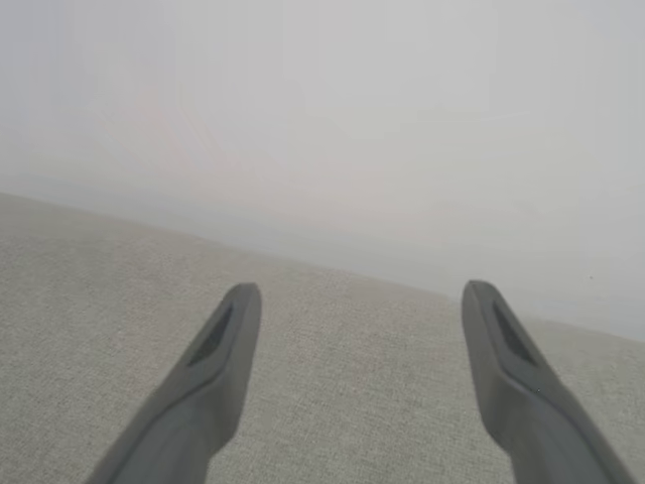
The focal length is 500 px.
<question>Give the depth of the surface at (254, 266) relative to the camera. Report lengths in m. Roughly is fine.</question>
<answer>In this image, the depth of the surface at (254, 266) is roughly 0.42 m.</answer>
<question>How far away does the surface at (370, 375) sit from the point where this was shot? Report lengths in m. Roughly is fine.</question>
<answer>From the viewpoint of this photo, the surface at (370, 375) is 0.31 m away.</answer>
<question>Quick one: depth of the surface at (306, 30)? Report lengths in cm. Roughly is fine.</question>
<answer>The depth of the surface at (306, 30) is 46 cm.</answer>
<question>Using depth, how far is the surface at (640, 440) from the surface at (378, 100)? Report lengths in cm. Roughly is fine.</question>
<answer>As the crow flies, the surface at (640, 440) to the surface at (378, 100) is 34 cm.</answer>
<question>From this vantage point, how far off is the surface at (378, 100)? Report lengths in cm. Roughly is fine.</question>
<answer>From the lens, the surface at (378, 100) is about 48 cm away.</answer>
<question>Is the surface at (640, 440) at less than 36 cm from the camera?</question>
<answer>Yes</answer>
